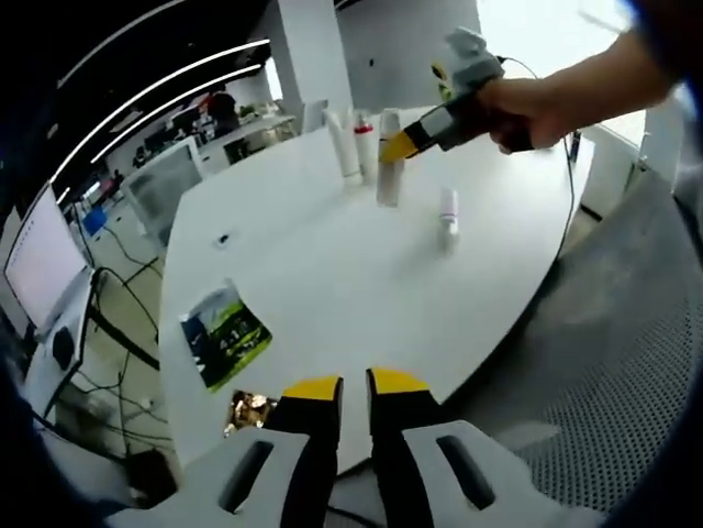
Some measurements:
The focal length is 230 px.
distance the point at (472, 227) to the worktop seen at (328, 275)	9.4 in
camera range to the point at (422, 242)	13.2 in
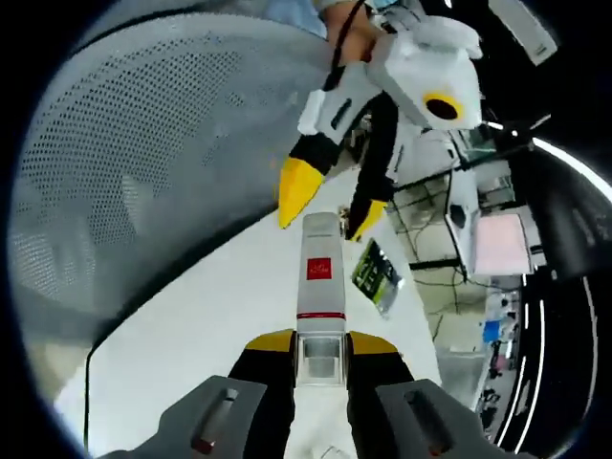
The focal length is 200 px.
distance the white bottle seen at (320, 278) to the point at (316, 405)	12.2 in
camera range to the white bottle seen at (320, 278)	4.7 in
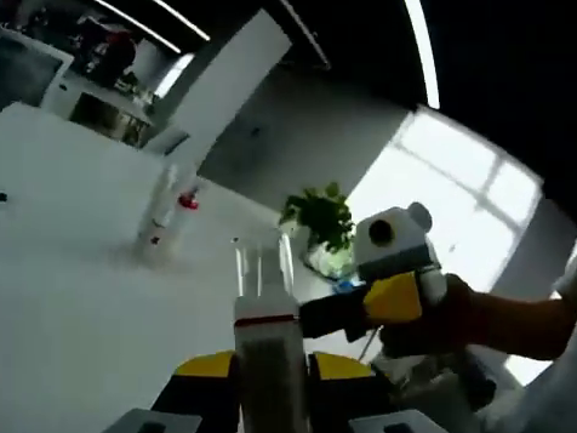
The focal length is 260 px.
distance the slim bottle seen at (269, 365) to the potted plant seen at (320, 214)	44.1 in
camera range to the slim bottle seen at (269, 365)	3.5 in
